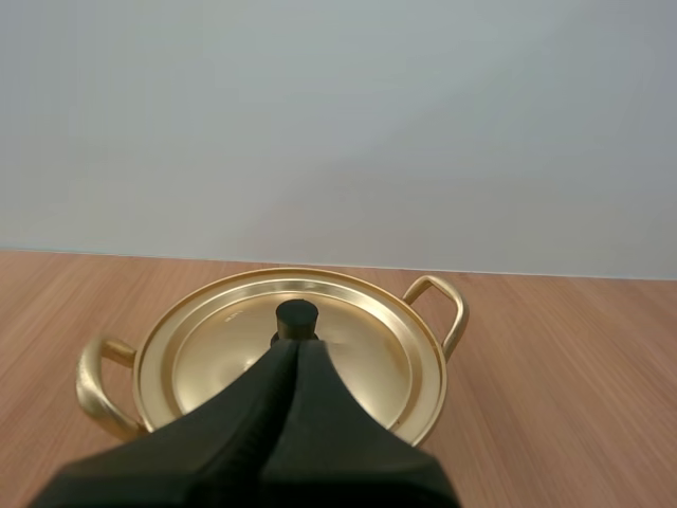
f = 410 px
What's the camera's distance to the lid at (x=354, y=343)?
~24.7 centimeters

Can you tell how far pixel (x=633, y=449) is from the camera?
~27.6 centimeters

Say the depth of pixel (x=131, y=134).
~36.1 centimeters

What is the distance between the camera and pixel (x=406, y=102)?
~36.7 centimeters

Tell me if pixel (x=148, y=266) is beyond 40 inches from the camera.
nope

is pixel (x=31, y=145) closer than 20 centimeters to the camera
nope

